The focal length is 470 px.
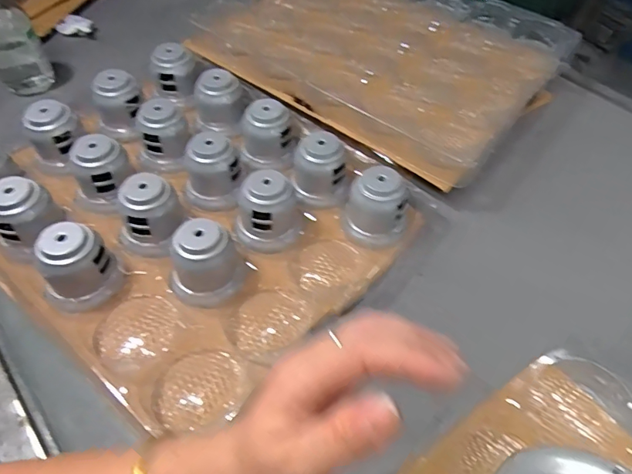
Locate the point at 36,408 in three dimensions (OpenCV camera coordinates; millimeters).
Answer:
(-299, 184, 502)

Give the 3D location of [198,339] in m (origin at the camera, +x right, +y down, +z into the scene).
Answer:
(-0.133, 0.116, 0.534)

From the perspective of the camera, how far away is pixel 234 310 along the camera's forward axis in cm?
56.7

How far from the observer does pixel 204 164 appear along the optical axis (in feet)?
2.060

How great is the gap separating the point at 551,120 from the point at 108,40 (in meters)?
0.869

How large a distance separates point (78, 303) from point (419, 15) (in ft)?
2.576

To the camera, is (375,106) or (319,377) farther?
(375,106)

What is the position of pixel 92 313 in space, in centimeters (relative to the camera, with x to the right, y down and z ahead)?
(-26.4, 9.0, 55.3)

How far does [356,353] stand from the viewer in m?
0.202

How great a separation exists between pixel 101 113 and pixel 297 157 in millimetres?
312

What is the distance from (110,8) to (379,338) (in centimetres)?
106.9

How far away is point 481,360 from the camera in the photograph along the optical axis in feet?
2.596

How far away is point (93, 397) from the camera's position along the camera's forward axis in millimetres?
505

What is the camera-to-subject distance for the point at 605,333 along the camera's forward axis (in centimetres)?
74.2

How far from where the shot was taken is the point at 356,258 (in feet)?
1.945

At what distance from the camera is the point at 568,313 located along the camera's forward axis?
0.766 m

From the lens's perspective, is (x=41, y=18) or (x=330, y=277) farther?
(x=41, y=18)

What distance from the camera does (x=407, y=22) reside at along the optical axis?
0.889 m

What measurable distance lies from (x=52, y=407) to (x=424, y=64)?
728mm

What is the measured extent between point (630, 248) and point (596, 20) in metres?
1.908

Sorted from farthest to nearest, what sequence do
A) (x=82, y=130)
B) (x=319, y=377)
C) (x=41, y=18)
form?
(x=41, y=18)
(x=82, y=130)
(x=319, y=377)

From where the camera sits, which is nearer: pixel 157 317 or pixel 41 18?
pixel 157 317

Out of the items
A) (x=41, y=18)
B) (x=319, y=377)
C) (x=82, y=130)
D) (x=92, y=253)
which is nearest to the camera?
(x=319, y=377)
